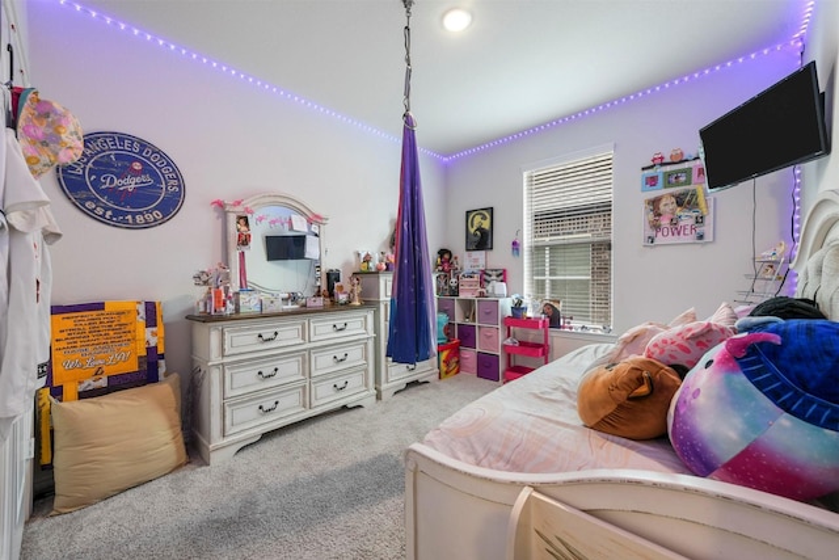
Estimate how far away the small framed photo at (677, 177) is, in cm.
263.7
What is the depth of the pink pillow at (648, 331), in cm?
131.3
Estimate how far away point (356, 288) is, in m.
2.987
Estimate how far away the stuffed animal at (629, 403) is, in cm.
94.2
